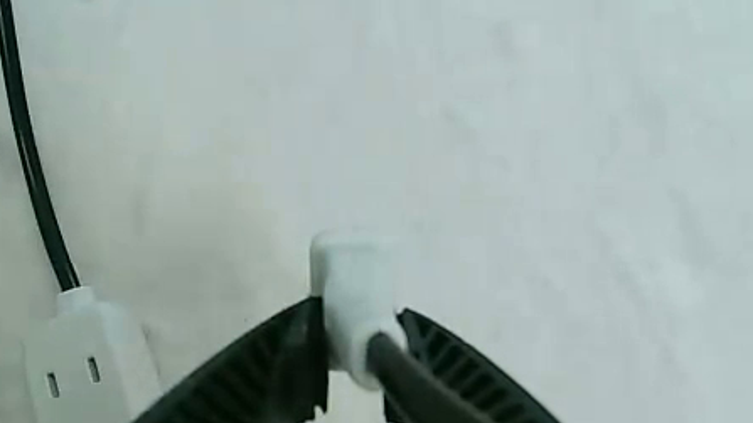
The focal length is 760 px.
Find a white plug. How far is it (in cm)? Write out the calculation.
Position in the image: (351, 280)
Opposite edges: (324, 317), (395, 303)
Size in pixels = sqrt((395 - 324)^2 + (317 - 303)^2) = 72 px
Physical size ≈ 1.3 cm
Depth = focal length * physical size / size in pixels = 760 * 1.3 / 72 = 13.7 cm
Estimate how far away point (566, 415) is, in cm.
20.3
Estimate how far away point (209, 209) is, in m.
0.23
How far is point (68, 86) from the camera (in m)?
0.24
